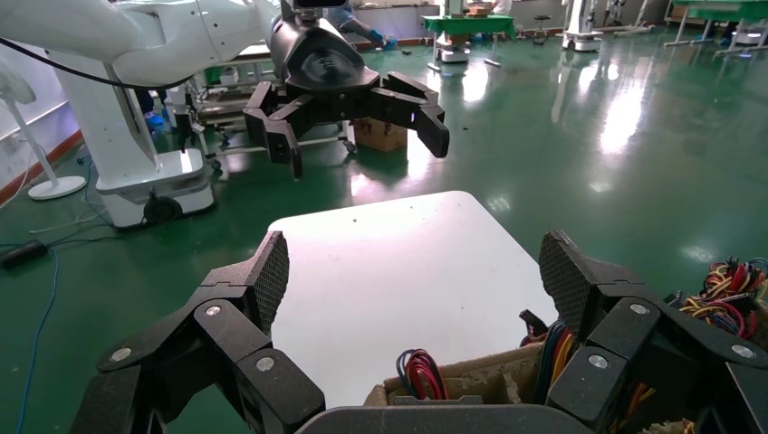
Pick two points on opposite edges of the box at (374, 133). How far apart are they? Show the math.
Actual size ≈ 45.4 cm
Edges: (354, 128), (406, 143)
Size in pixels = √((406 − 354)² + (143 − 128)²) = 54 px
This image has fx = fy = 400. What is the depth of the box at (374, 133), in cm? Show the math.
Depth = focal length × actual size / size in pixels = 400 × 45.4 / 54 = 336.3 cm
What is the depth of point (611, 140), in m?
3.259
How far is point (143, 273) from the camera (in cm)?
199.2
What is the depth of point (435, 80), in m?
5.028
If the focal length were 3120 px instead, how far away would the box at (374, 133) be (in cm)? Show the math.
Depth = focal length × actual size / size in pixels = 3120 × 45.4 / 54 = 2623.1 cm
